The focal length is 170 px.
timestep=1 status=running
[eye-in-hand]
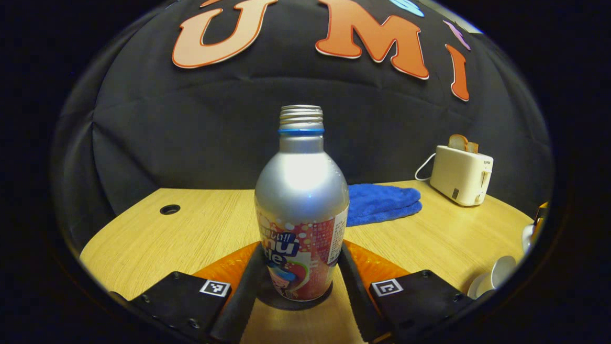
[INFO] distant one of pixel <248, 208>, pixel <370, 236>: pixel <248, 208>
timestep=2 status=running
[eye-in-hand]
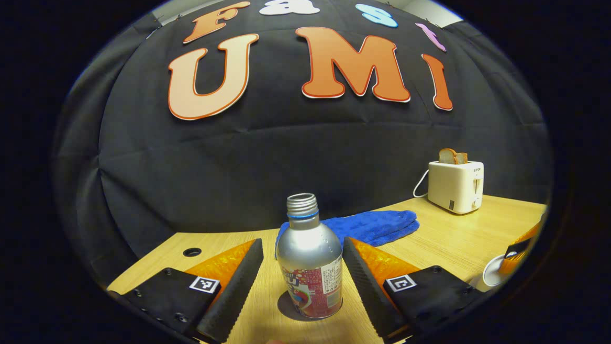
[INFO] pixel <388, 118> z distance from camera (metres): 0.450
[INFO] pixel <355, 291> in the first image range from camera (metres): 0.069
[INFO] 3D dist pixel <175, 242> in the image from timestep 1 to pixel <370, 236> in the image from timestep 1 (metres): 0.371
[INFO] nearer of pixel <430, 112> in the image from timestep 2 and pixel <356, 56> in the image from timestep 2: pixel <356, 56> in the image from timestep 2
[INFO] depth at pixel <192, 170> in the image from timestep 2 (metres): 0.399
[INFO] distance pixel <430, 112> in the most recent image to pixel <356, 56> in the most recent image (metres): 0.350
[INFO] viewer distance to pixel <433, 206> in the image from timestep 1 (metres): 0.345
